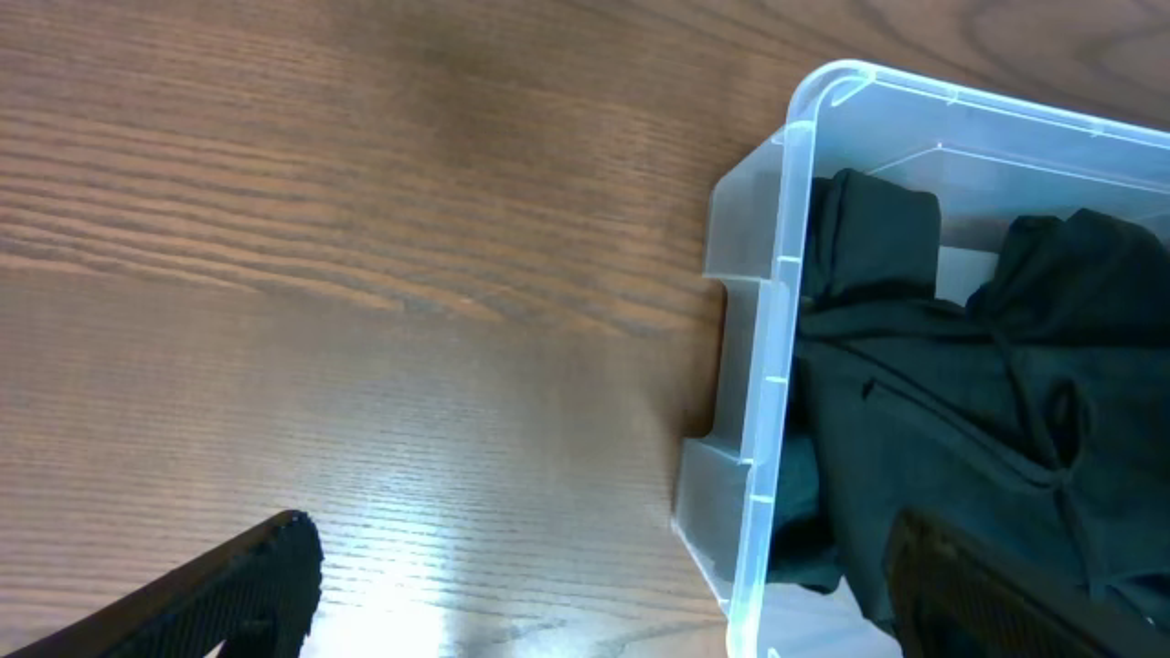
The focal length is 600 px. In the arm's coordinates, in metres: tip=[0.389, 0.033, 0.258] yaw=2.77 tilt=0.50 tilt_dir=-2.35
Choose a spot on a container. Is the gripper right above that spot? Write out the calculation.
Container: pixel (1013, 158)
Spot straight below the gripper: (494, 385)
Offset right in the picture ≈ 0.258 m
Offset up in the picture ≈ 0.125 m
Picture right, in the arm's axes = (cos(yaw), sin(yaw)) = (cos(2.77), sin(2.77)) = (-0.932, 0.363)
Picture up, in the arm's axes = (-sin(yaw), cos(yaw)) = (-0.363, -0.932)
Move = offset right × picture right + offset up × picture up = 0.258 × (-0.932, 0.363) + 0.125 × (-0.363, -0.932) = (-0.286, -0.023) m
Target = tip + move = (0.389, 0.033) + (-0.286, -0.023) = (0.103, 0.010) m
Length of the move = √((-0.286)² + (-0.023)²) = 0.287 m
Lined up (within 0.02 m)? 0.287 ≥ 0.02, so no
